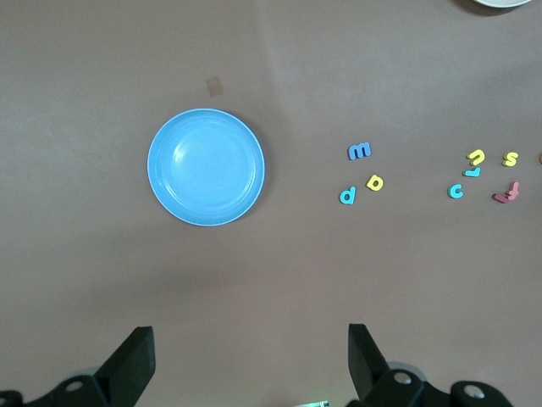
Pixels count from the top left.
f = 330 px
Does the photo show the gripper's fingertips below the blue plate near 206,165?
Yes
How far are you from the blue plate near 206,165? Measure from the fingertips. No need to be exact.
Roughly 17in
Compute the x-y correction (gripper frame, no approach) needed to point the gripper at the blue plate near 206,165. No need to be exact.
Left by 4in / up by 4in
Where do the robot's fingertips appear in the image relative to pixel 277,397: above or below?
Above
